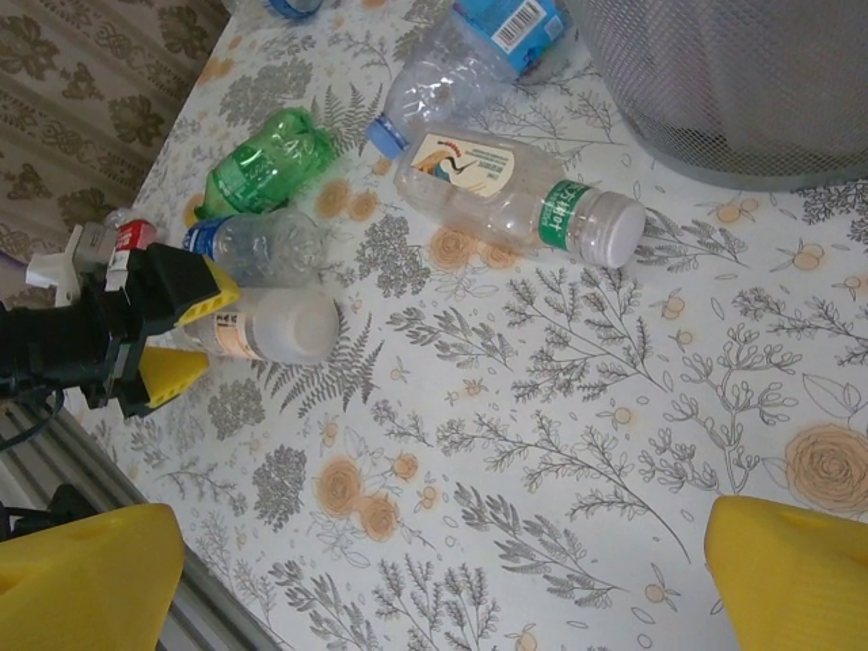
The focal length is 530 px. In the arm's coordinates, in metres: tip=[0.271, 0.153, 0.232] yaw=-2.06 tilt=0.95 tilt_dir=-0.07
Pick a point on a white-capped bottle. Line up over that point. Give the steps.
White-capped bottle: pixel (495, 189)
Spot straight below the gripper: (655, 538)
Offset right in the picture ≈ -0.047 m
Offset up in the picture ≈ 0.193 m
Picture right, in the arm's axes = (cos(yaw), sin(yaw)) = (cos(-2.06), sin(-2.06)) = (-0.470, -0.883)
Picture up, in the arm's axes = (-sin(yaw), cos(yaw)) = (0.883, -0.470)
Move = offset right × picture right + offset up × picture up = -0.047 × (-0.470, -0.883) + 0.193 × (0.883, -0.470) = (0.193, -0.049) m
Goal = tip + move = (0.271, 0.153) + (0.193, -0.049) = (0.464, 0.104) m
Length of the move = √(0.193² + (-0.049)²) = 0.199 m
Lined up to begin with (within 0.02 m)? 0.199 ≥ 0.02, so no
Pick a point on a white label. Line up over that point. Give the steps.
White label: pixel (478, 168)
Spot straight below the gripper: (655, 538)
Offset right in the picture ≈ -0.057 m
Offset up in the picture ≈ 0.212 m
Picture right, in the arm's axes = (cos(yaw), sin(yaw)) = (cos(-2.06), sin(-2.06)) = (-0.470, -0.883)
Picture up, in the arm's axes = (-sin(yaw), cos(yaw)) = (0.883, -0.470)
Move = offset right × picture right + offset up × picture up = -0.057 × (-0.470, -0.883) + 0.212 × (0.883, -0.470) = (0.214, -0.049) m
Goal = tip + move = (0.271, 0.153) + (0.214, -0.049) = (0.485, 0.104) m
Length of the move = √(0.214² + (-0.049)²) = 0.220 m
Lined up to begin with (within 0.02 m)? 0.220 ≥ 0.02, so no
